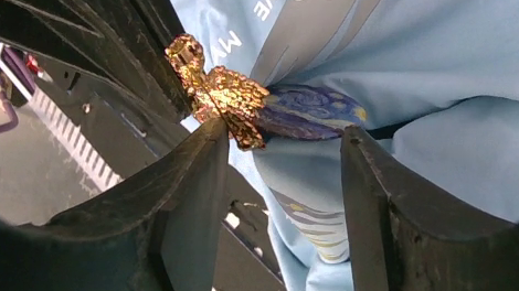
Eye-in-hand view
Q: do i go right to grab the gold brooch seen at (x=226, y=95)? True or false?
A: false
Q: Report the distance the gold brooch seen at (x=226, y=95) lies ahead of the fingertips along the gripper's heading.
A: 0.3 in ahead.
